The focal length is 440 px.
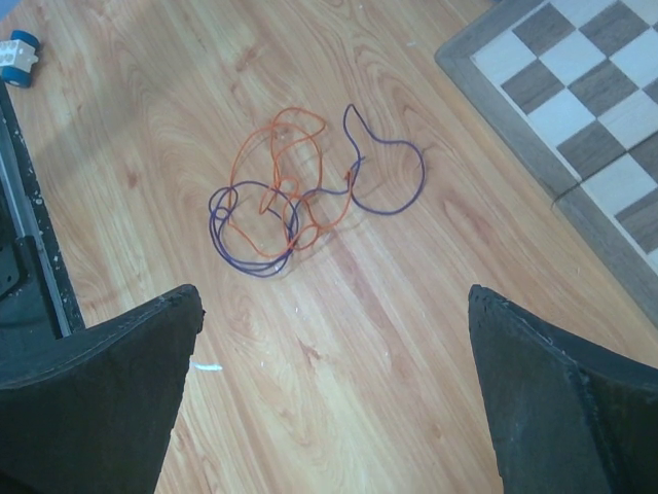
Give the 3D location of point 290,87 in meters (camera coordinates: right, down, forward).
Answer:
(-0.035, -0.145, 0.403)

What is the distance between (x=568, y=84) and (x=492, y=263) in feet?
0.428

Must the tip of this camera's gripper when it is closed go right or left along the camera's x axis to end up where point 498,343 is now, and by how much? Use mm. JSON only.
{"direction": "right", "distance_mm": 44}

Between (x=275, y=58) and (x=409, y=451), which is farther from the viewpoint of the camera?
(x=275, y=58)

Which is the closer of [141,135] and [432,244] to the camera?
[432,244]

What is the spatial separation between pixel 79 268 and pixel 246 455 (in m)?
0.265

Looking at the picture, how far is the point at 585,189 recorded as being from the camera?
0.272 m

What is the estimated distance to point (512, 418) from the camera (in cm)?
10.4

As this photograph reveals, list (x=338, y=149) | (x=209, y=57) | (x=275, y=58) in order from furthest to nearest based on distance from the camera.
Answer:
(x=209, y=57)
(x=275, y=58)
(x=338, y=149)

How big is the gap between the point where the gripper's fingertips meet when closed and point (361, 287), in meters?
0.199

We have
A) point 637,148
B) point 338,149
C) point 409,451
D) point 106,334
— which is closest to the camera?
point 106,334

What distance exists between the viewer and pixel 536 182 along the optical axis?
0.309 meters

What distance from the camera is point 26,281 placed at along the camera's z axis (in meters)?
0.487

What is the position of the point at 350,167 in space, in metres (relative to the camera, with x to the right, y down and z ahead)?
(0.018, -0.066, 0.367)

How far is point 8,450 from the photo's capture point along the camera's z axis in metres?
0.069

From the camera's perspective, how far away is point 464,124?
336 mm

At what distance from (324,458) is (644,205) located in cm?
28.0

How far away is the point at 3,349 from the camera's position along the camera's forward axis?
480mm

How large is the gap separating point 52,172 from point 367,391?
432 mm

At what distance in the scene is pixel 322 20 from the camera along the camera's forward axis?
0.402m

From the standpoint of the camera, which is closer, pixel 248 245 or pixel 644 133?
pixel 644 133

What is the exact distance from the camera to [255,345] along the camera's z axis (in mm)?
374

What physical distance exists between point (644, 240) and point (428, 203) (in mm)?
142

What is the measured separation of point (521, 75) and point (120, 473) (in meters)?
0.319

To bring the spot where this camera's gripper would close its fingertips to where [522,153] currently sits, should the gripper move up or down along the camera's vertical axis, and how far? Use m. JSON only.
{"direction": "up", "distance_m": 0.080}

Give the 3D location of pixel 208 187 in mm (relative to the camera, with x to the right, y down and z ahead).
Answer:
(-113, -56, 420)

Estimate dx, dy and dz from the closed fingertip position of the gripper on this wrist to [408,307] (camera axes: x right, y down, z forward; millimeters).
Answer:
(60, 28, 180)
